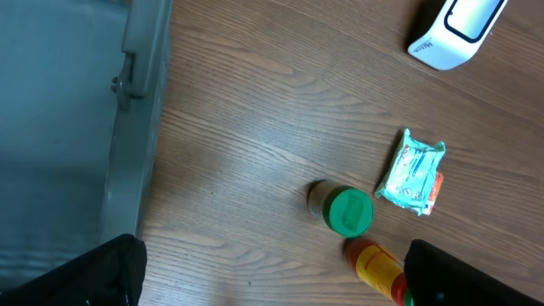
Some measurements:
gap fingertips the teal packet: 41.0 cm
